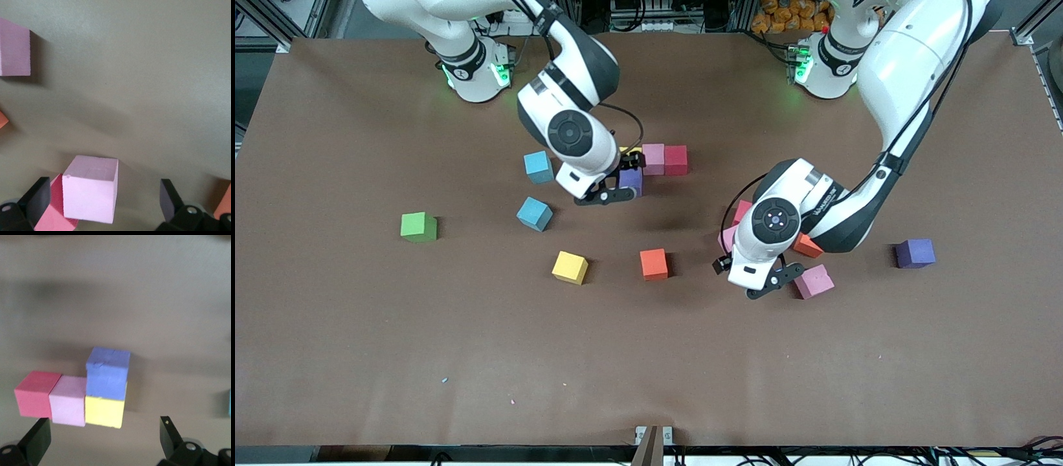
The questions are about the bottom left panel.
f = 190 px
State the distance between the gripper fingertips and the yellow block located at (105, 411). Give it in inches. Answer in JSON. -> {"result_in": 5.7}
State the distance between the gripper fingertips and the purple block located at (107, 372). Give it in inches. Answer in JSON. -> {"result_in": 4.4}
